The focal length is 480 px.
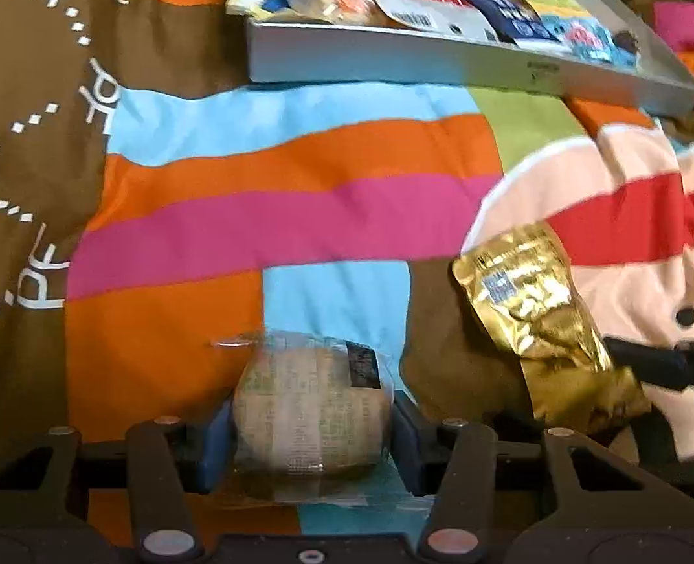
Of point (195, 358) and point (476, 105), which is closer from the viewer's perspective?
point (195, 358)

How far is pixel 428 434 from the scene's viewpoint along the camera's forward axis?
0.364 feet

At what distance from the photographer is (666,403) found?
0.205 metres

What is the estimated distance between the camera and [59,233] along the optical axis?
0.162 meters

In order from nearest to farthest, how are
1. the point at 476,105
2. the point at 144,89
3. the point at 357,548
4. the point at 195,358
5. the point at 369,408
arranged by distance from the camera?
the point at 357,548 < the point at 369,408 < the point at 195,358 < the point at 144,89 < the point at 476,105

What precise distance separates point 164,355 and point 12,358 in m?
0.053

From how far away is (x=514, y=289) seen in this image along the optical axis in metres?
0.201

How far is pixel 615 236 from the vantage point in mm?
245

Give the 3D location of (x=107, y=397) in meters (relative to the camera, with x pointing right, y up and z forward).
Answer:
(-0.079, -0.039, 0.144)

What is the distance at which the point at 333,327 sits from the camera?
17.7 centimetres

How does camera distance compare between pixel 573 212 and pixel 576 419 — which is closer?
pixel 576 419

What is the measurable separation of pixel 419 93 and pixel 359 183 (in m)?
0.081

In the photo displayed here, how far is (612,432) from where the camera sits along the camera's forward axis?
18.6 cm

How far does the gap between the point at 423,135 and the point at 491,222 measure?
5.4cm

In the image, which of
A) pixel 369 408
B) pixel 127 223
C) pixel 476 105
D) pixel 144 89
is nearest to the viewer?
pixel 369 408

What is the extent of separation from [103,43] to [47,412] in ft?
0.579

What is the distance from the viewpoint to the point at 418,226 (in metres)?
0.205

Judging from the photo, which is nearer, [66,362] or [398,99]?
[66,362]

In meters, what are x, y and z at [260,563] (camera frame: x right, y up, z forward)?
(-0.011, -0.037, 0.056)

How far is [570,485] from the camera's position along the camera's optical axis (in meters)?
0.073

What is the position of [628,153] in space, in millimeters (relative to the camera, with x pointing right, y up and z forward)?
(177, 80, 258)

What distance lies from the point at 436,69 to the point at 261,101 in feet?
0.316

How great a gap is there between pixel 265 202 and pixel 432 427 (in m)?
0.116
